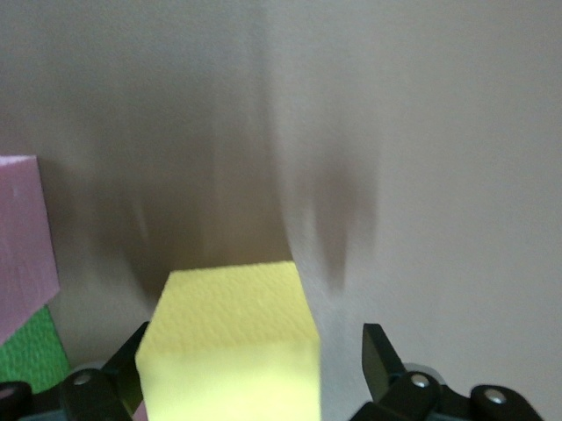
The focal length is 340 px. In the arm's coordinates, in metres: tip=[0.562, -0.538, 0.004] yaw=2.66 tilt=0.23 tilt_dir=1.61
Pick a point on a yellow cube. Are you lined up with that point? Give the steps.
Yellow cube: pixel (233, 342)
Where the gripper would land: (261, 327)
Error right in the picture ≈ -0.010 m
Error up in the picture ≈ 0.036 m, ignoring height (the point only appears below the landing spot because of the viewpoint)
Picture right, in the arm's axes = (cos(yaw), sin(yaw)) = (cos(2.66), sin(2.66)) = (-0.886, 0.463)
Picture up, in the arm's axes = (-sin(yaw), cos(yaw)) = (-0.463, -0.886)
Move = error right × picture right + error up × picture up = -0.010 × (-0.886, 0.463) + 0.036 × (-0.463, -0.886) = (-0.008, -0.037) m
New position = tip + move = (0.562, -0.538) + (-0.008, -0.037) = (0.554, -0.575) m
Length of the move = √((-0.008)² + (-0.037)²) = 0.038 m
Lined up (within 0.02 m)? 0.038 ≥ 0.02, so no
